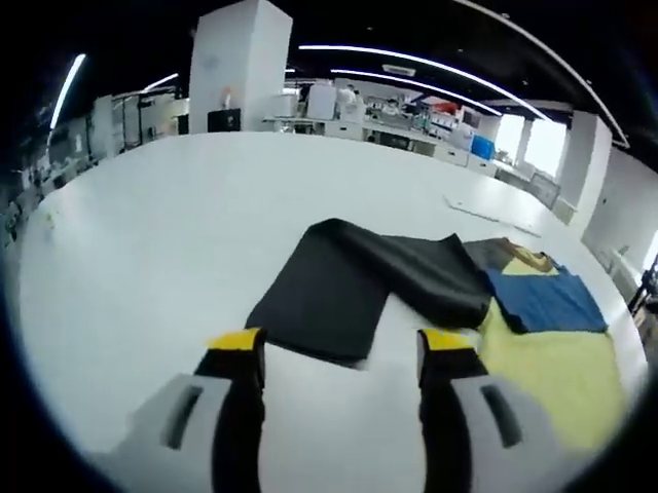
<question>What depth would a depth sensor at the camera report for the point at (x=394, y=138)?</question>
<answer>Close to 289.0 cm.</answer>
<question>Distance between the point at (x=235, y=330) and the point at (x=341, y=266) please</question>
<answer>I get 11.2 cm.</answer>
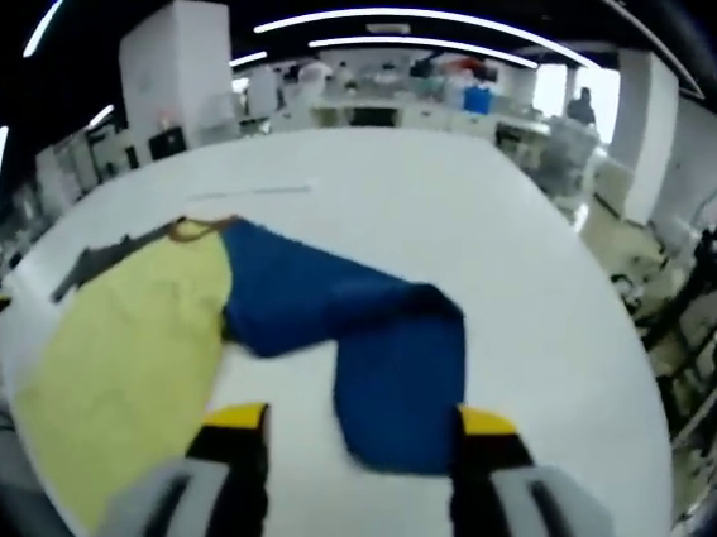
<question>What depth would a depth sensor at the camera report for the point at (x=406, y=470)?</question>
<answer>Close to 12.2 cm.</answer>
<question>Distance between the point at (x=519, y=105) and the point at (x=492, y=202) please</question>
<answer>I get 494.9 cm.</answer>
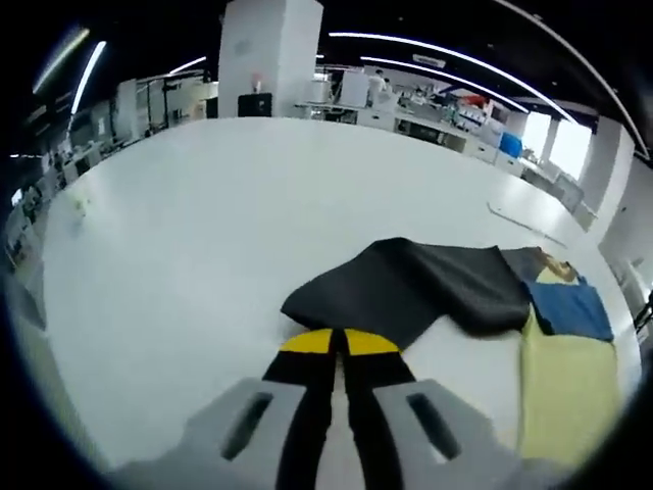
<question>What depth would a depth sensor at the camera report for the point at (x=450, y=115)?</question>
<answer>Close to 443.3 cm.</answer>
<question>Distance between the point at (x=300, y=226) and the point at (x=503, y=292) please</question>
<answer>I get 26.1 cm.</answer>
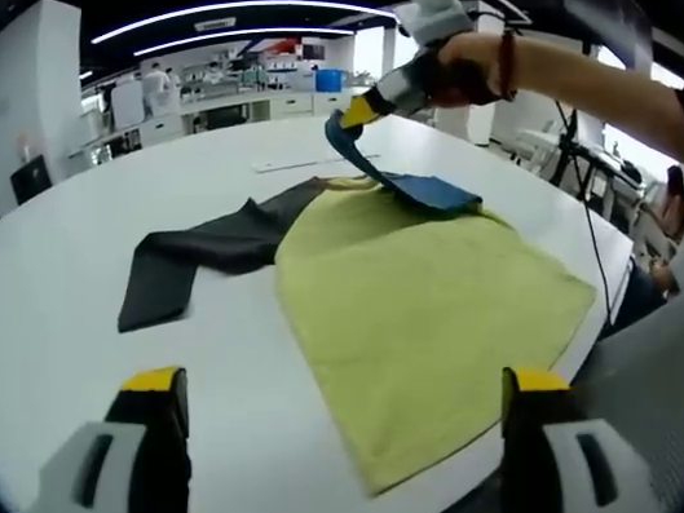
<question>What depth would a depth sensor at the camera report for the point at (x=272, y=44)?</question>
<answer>Close to 504.9 cm.</answer>
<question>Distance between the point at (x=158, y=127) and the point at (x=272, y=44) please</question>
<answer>I get 533.1 cm.</answer>
